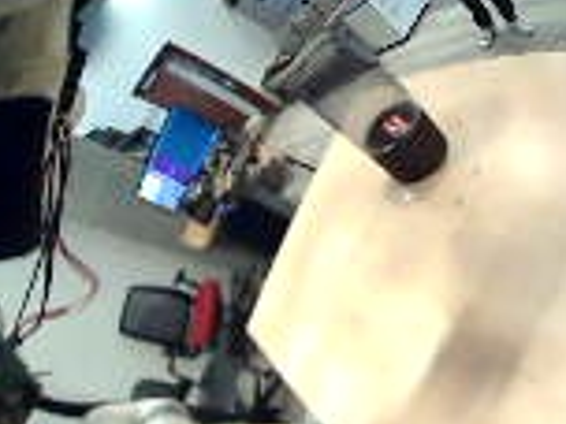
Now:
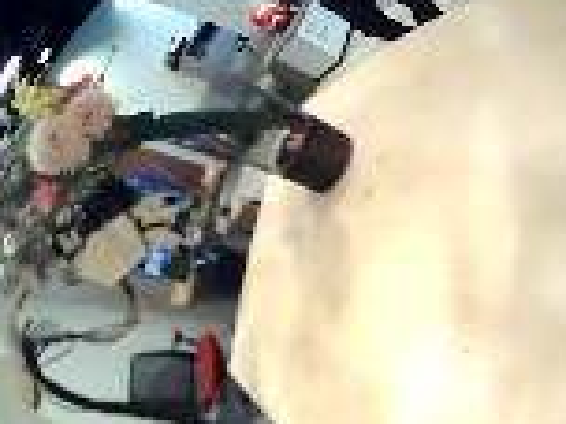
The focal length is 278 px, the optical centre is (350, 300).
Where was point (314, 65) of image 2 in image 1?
[378, 36]
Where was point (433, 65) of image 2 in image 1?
[548, 96]
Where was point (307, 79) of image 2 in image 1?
[367, 49]
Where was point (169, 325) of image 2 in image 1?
[173, 262]
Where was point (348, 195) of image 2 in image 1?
[434, 196]
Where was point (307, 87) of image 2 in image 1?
[367, 57]
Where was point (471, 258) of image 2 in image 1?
[553, 300]
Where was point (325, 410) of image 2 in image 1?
[367, 397]
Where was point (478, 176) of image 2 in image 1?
out of view
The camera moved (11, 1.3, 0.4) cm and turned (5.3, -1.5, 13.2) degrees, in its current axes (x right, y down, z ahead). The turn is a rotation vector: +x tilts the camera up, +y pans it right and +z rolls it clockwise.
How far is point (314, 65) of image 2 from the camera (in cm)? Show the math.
Same point in image 1: (378, 36)
Lens distortion: too large to triangulate
Depth: about 215.1 cm
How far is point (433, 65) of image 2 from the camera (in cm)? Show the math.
Same point in image 1: (548, 96)
Lens distortion: too large to triangulate
Depth: about 32.3 cm
